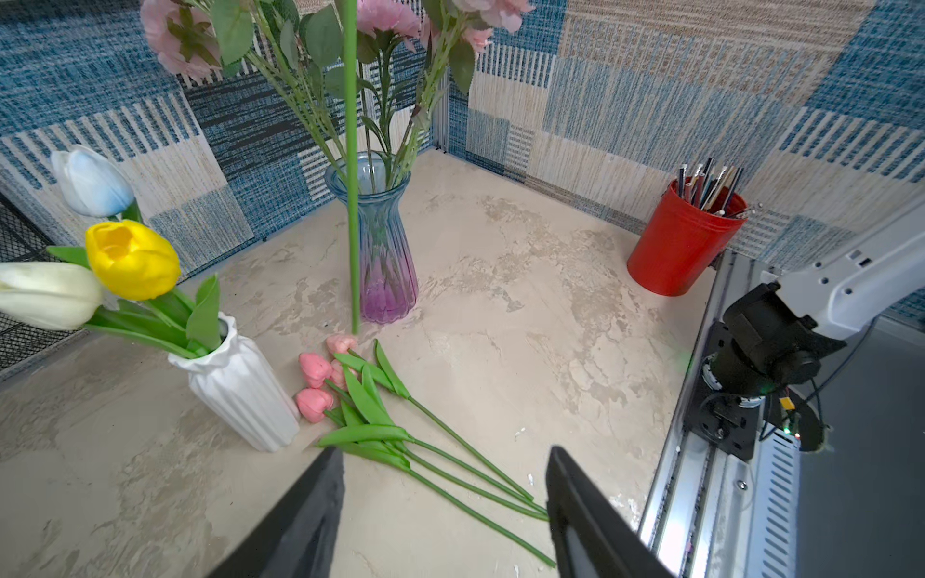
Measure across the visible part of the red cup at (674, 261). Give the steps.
Physical span ~ 14.7 cm
Edges: (657, 293), (703, 210)
Span in the image = sqrt((703 - 657)**2 + (293 - 210)**2) = 95 px
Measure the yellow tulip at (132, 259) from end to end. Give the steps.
Physical span ~ 3.9 cm
Edges: (126, 220), (140, 300)
Span in the image = sqrt((140 - 126)**2 + (300 - 220)**2) = 81 px
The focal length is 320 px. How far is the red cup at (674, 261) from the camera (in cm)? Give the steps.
Distance from the camera = focal length * physical span / span in the image = 320 * 14.7 / 95 = 49.5 cm
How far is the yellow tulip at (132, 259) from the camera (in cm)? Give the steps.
Distance from the camera = focal length * physical span / span in the image = 320 * 3.9 / 81 = 15.4 cm
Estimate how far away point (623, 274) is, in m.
0.59
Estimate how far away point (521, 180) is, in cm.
86.7
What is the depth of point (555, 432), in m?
0.41
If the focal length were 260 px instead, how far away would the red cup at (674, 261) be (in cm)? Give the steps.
Distance from the camera = focal length * physical span / span in the image = 260 * 14.7 / 95 = 40.2 cm
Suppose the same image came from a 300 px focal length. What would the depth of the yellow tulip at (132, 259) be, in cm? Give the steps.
Distance from the camera = focal length * physical span / span in the image = 300 * 3.9 / 81 = 14.4 cm
